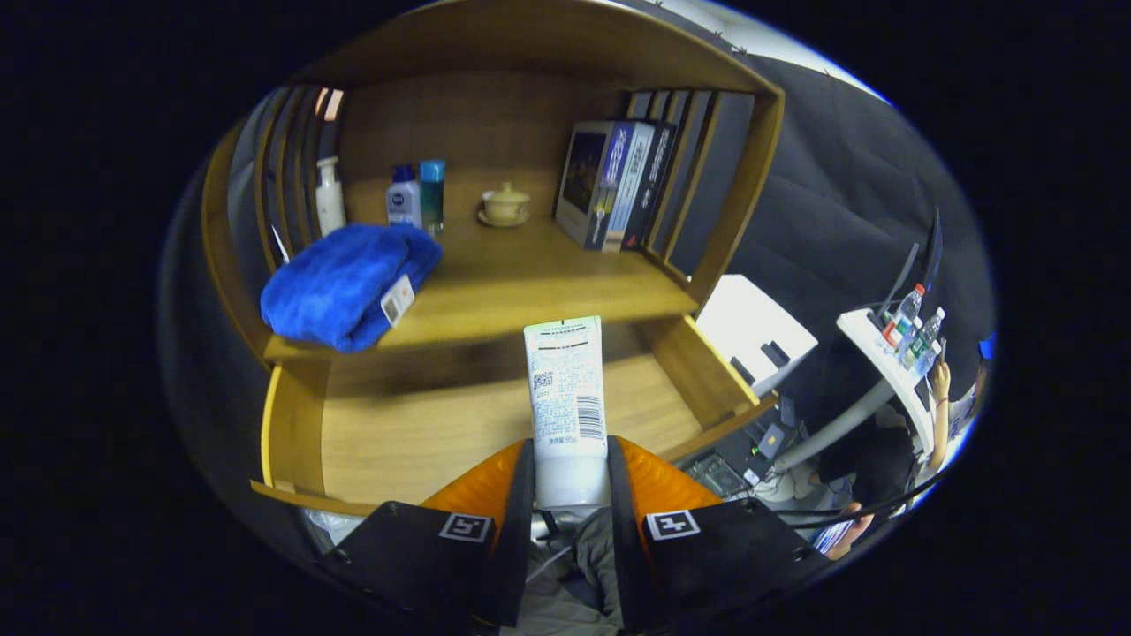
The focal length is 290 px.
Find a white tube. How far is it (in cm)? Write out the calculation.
Location: (565, 389)
Opposite edges: (533, 416), (605, 410)
Size in the image = √((605 − 533)² + (416 − 410)²) = 72 px
Real size ≈ 3.5 cm
Distance = focal length × real size / size in the image = 290 × 3.5 / 72 = 14.1 cm
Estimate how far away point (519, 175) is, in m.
0.449
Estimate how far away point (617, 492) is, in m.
0.088
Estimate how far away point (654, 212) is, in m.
0.427
